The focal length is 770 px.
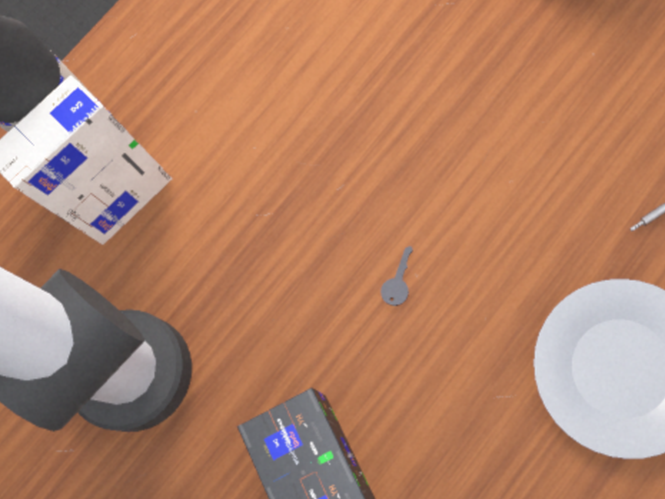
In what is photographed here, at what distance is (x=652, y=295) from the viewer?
66.6 cm

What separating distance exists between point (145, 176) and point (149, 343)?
16.2cm

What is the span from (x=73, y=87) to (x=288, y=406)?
31.3 centimetres

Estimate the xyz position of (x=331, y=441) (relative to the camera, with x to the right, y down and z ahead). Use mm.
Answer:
(-1, 155, 619)

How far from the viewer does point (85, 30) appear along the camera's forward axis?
197.1cm

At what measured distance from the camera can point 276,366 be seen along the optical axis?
71.7 centimetres

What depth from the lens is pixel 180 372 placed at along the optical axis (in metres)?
0.697

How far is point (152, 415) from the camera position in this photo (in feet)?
2.258

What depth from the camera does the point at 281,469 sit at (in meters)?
0.619

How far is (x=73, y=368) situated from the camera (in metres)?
0.565

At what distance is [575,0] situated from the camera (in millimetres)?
776

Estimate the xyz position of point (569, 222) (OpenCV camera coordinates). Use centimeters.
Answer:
(22.5, -2.6, 71.2)

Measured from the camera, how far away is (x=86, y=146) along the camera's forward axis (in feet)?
2.159

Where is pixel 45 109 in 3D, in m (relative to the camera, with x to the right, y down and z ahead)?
(-0.232, -0.113, 0.644)
